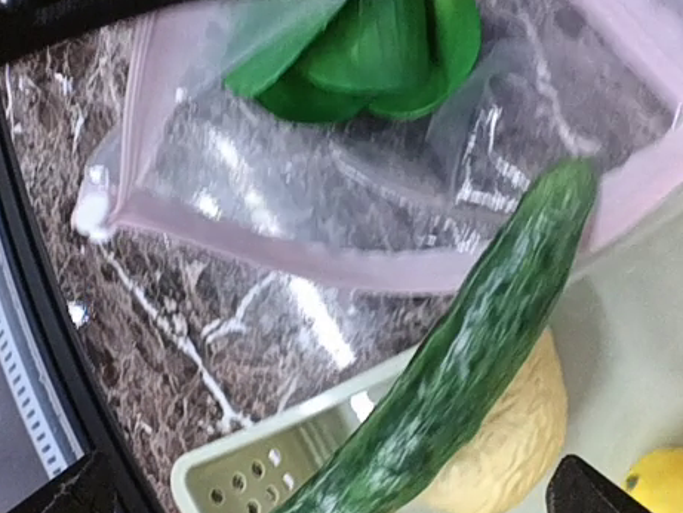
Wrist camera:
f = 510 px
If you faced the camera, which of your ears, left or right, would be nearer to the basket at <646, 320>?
left
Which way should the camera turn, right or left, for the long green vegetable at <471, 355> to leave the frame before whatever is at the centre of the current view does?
left
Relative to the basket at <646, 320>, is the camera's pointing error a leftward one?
yes
